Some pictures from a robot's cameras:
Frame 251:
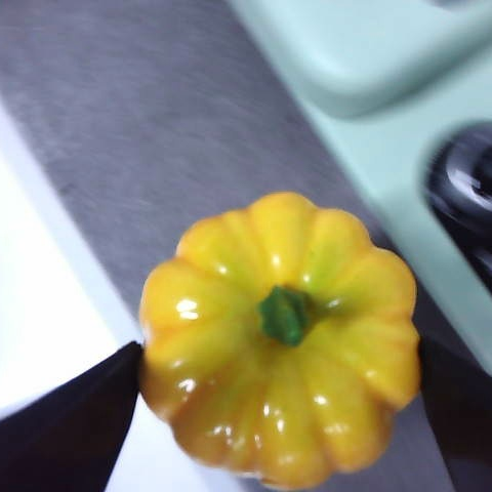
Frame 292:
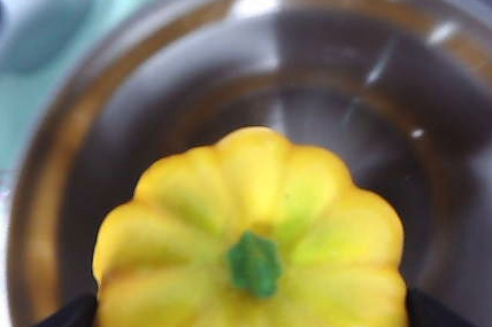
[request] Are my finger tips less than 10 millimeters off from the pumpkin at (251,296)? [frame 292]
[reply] No
